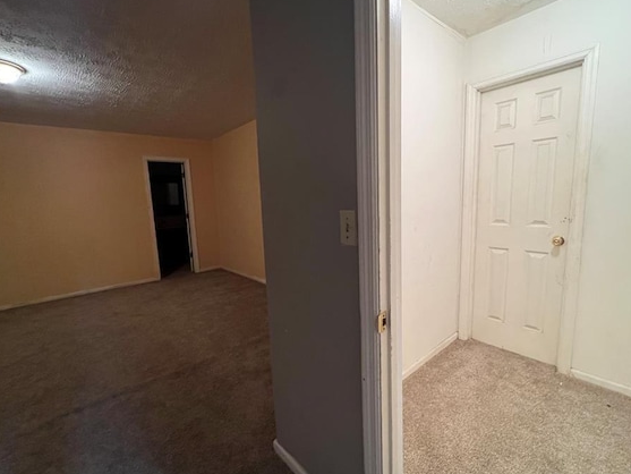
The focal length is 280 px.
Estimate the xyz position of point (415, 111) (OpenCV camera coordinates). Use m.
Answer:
(0.63, -0.79, 1.79)

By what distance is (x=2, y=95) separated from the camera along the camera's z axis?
2616mm

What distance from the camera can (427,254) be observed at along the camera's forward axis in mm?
2013

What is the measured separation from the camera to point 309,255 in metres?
1.03

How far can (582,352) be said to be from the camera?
1840 mm

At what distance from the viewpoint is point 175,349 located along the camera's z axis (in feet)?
7.93

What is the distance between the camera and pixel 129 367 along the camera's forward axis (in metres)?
2.17

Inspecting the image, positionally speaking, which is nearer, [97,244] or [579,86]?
[579,86]

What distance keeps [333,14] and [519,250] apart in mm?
2043

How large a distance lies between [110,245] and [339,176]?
15.2 feet

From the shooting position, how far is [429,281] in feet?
6.78

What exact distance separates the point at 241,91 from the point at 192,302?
2564 millimetres

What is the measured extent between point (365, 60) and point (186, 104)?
3.04 meters

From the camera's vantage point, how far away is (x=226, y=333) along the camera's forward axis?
2.68 m

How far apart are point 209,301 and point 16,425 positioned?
2.05 metres

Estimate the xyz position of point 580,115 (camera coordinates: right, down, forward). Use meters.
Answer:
(1.59, -0.73, 1.72)

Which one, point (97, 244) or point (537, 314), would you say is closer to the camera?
point (537, 314)

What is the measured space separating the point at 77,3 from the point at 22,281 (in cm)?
377

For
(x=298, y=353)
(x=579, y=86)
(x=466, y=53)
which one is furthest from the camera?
(x=466, y=53)

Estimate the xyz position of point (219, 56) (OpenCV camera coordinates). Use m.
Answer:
(-0.73, -1.37, 2.13)

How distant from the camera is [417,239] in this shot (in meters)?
1.92

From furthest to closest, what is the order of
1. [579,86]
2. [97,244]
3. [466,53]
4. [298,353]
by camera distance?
[97,244], [466,53], [579,86], [298,353]

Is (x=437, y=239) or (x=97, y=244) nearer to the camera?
(x=437, y=239)
